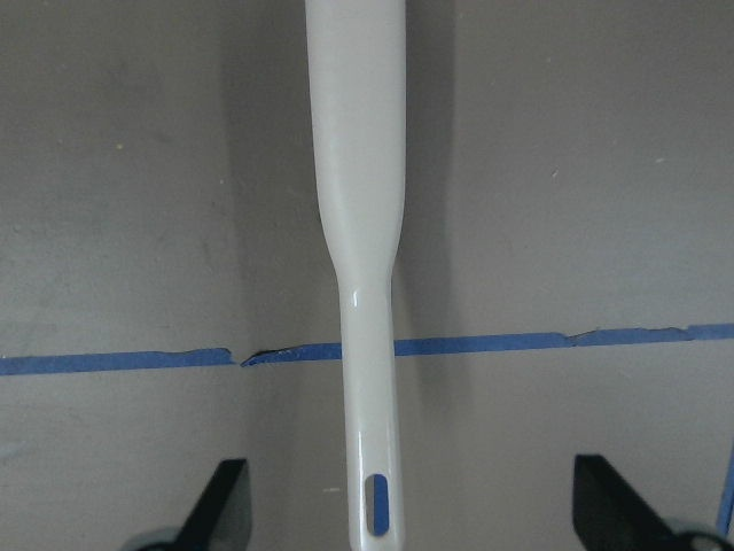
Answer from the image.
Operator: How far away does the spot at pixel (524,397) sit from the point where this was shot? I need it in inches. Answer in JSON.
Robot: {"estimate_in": 12.9}
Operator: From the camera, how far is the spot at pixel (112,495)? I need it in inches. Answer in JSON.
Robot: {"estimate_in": 12.2}
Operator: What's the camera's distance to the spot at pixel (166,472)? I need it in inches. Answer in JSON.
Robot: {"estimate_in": 12.2}
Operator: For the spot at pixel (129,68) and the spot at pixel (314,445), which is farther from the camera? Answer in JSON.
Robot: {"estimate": "spot at pixel (314,445)"}
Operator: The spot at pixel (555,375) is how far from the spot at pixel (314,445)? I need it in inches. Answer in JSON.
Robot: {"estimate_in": 6.0}
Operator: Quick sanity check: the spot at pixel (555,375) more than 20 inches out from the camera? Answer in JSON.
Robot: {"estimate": false}
